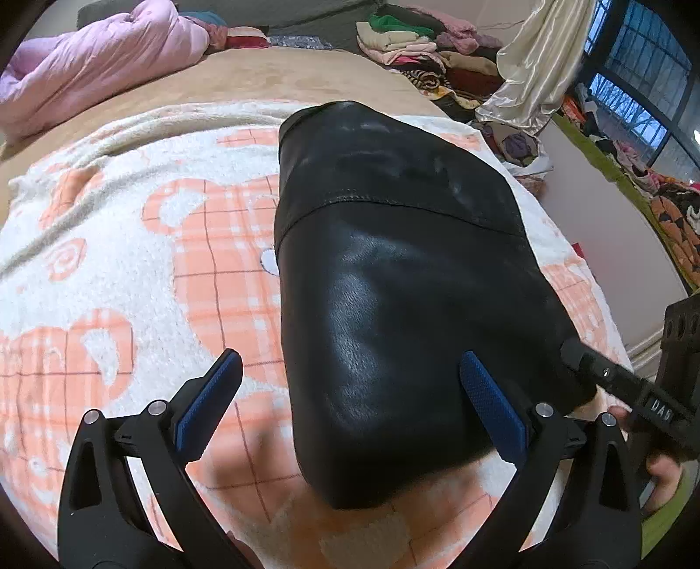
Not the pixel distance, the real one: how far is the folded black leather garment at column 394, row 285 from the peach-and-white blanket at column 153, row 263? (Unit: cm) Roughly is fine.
About 21 centimeters
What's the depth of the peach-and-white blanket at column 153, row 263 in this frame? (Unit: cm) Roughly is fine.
About 19 centimeters
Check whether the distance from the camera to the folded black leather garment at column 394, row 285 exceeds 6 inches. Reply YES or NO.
NO
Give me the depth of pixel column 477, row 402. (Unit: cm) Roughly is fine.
About 9 centimeters
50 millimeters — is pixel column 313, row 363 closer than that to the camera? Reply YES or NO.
NO
